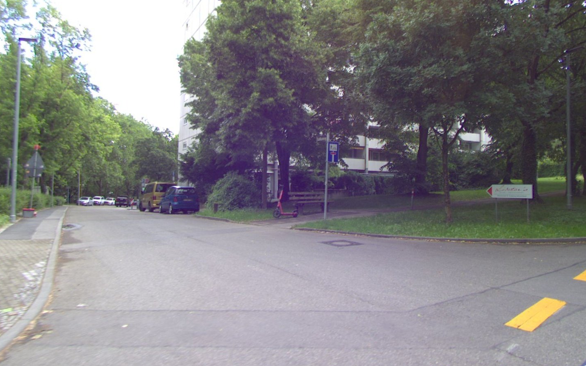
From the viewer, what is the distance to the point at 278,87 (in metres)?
16.9

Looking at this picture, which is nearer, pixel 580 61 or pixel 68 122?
pixel 580 61

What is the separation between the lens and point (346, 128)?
26.3m

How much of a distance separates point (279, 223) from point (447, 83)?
651 centimetres

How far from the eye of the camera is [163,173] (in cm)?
6415

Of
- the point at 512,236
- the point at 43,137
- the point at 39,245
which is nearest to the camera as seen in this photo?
the point at 39,245

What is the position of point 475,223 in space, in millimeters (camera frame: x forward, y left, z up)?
(12311, -5261, -1122)

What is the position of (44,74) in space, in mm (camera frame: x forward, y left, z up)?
(30640, 19746, 8295)

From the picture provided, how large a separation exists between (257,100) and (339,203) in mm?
9758

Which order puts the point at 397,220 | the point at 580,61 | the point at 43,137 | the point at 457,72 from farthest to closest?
the point at 43,137, the point at 580,61, the point at 397,220, the point at 457,72

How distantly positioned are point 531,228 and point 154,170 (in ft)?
199

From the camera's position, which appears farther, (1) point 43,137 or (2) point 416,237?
(1) point 43,137

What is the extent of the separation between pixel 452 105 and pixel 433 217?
4.19m

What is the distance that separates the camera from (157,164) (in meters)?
65.2

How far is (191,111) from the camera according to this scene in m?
24.4

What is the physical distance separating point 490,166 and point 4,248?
43.5 metres

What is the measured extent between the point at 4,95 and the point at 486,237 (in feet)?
104

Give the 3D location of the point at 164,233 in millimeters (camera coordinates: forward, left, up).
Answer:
(11055, 3560, -1347)

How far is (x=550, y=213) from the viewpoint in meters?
15.0

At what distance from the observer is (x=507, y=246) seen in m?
9.29

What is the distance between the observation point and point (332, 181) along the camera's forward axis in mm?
36560

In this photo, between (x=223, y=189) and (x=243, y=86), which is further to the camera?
(x=223, y=189)

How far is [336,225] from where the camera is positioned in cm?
1245
